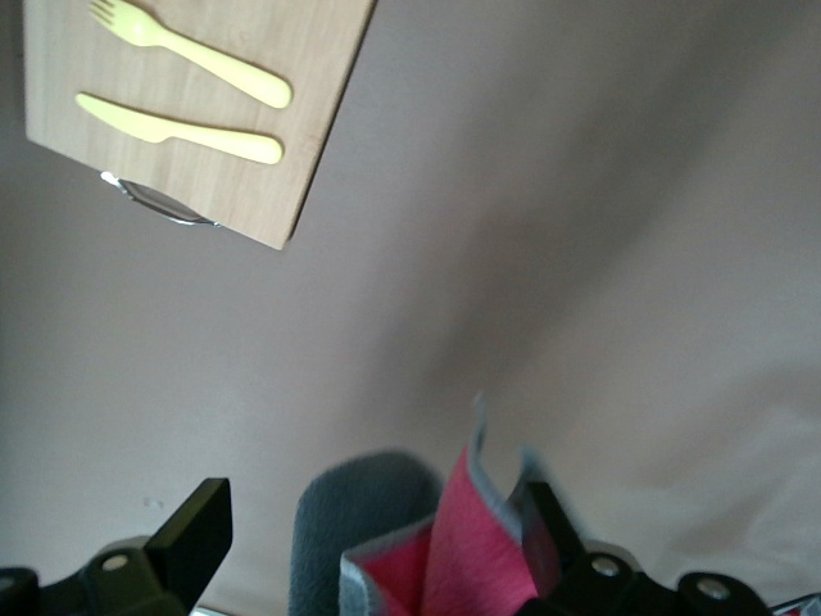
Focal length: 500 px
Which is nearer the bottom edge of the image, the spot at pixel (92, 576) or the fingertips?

the spot at pixel (92, 576)

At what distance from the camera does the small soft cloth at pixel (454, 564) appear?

16.2 centimeters

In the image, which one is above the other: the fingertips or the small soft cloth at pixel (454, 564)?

the fingertips

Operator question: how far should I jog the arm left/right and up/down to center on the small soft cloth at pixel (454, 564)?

right by 2.4 centimeters; down by 2.3 centimeters

